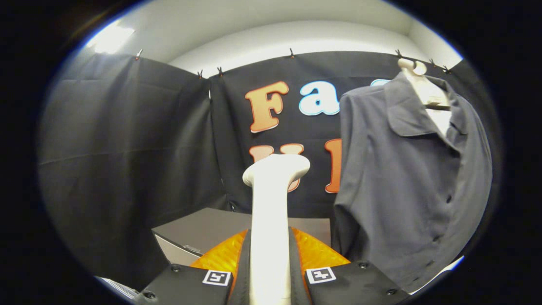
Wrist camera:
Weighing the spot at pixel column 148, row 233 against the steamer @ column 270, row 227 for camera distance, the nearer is the steamer @ column 270, row 227.
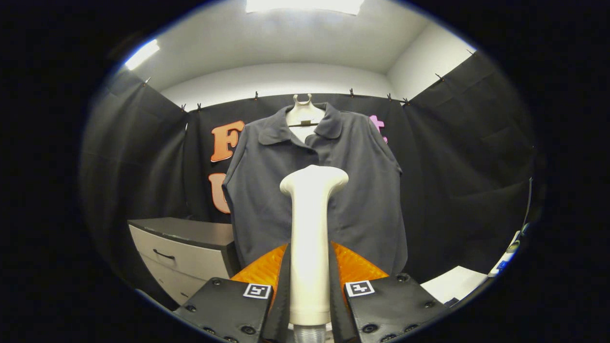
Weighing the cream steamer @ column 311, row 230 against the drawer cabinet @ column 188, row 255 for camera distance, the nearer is the cream steamer.
